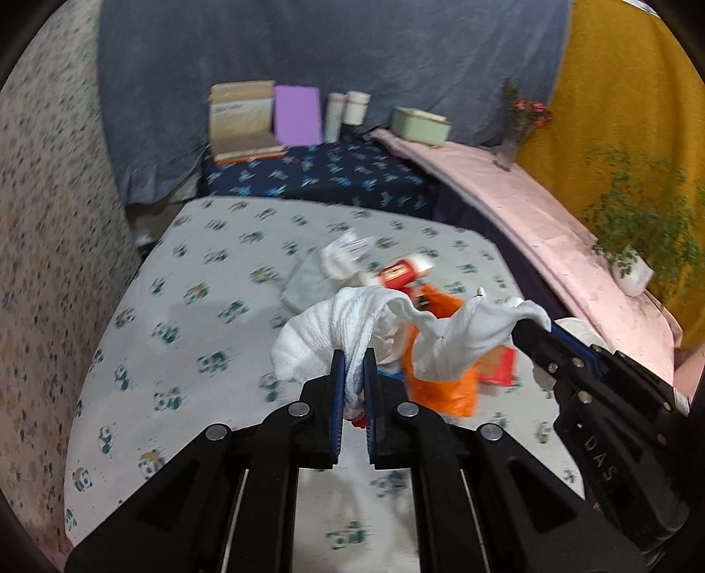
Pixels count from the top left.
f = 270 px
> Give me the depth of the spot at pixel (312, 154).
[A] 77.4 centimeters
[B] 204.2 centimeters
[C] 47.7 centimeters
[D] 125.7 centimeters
[A]
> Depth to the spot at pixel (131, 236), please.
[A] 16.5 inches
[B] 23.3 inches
[B]
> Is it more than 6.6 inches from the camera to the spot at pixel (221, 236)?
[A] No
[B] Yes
[B]
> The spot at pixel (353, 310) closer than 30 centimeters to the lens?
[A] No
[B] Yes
[B]
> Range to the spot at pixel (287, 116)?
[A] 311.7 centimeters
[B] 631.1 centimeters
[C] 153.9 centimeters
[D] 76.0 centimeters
[D]
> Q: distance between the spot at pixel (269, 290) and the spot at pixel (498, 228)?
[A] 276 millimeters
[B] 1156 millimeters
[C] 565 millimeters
[C]
